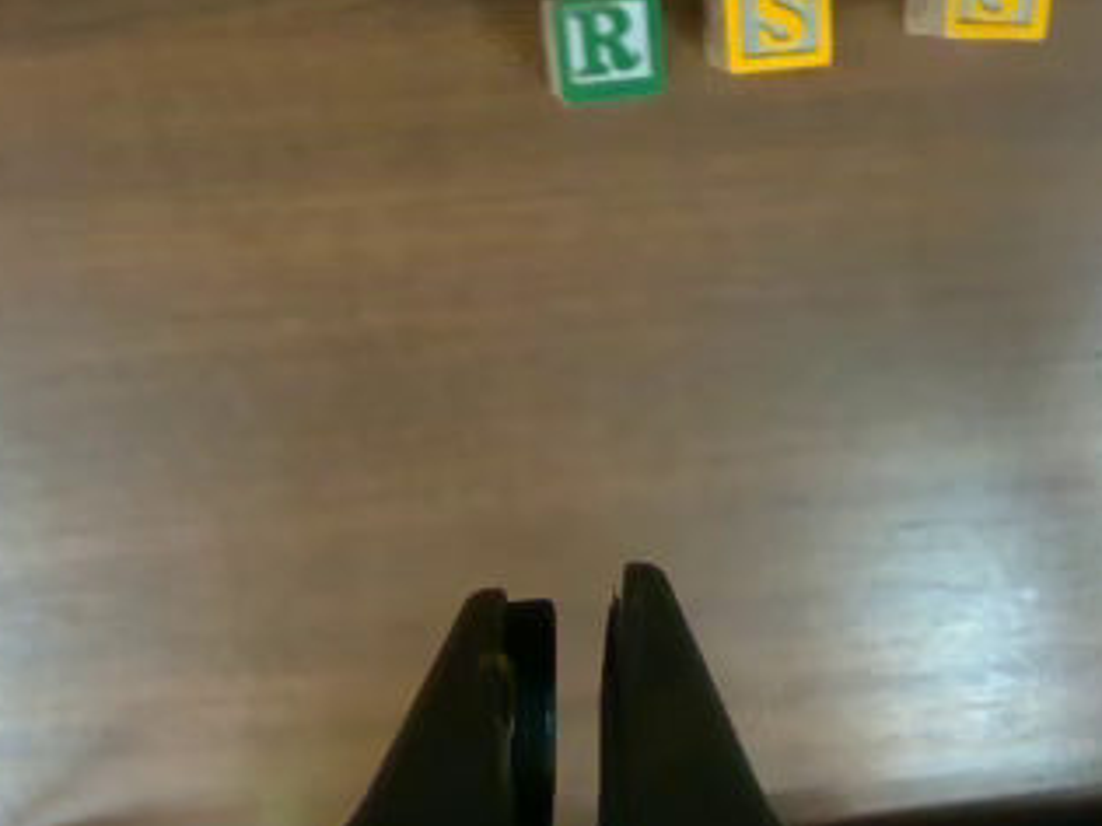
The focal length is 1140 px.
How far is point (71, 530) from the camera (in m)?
0.38
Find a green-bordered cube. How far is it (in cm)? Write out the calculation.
Pixel: (599, 22)
Endpoints: (546, 52), (664, 39)
Apparent size = sqrt((664 - 546)^2 + (52 - 39)^2) = 119 px
Physical size ≈ 3.4 cm
Distance = focal length * physical size / apparent size = 1140 * 3.4 / 119 = 32.6 cm
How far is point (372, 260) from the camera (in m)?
0.36
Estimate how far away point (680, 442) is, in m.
0.39
